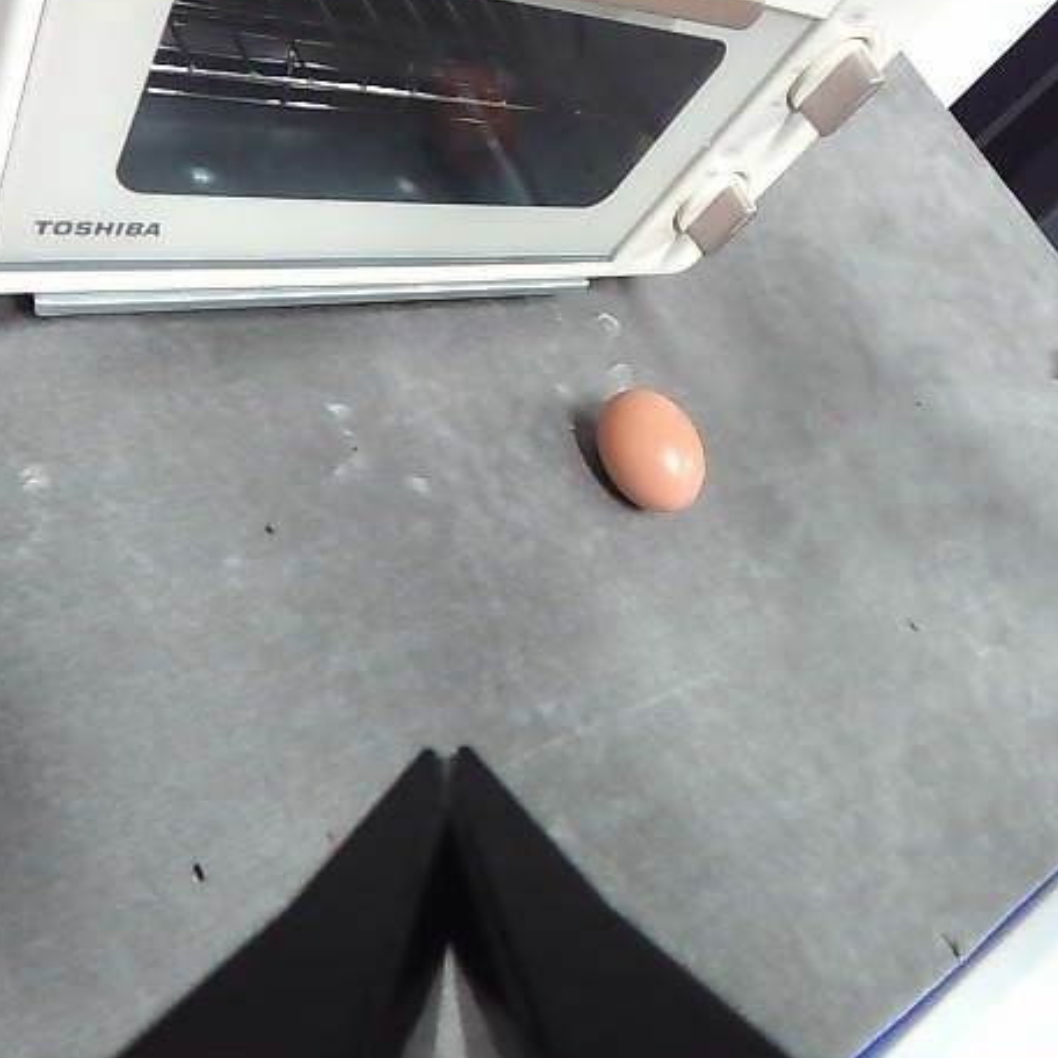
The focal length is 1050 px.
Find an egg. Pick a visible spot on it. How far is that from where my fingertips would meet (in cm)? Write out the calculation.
Where the fingertips would meet: pixel (458, 776), depth ≈ 12.3 cm
Egg: pixel (650, 446), depth ≈ 46.9 cm
Ahead = object depth - fingertip depth = 46.9 - 12.3 = 34.6 cm
Right of the fingertips ≈ 8.9 cm
Down from the fingertips ≈ -6.4 cm
Total distance = √(ahead² + right² + down²) = √(34.6² + 8.9² + (-6.4)²) = 36.3 cm
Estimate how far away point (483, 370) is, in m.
0.48
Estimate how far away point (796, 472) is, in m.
0.56
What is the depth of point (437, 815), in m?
0.10
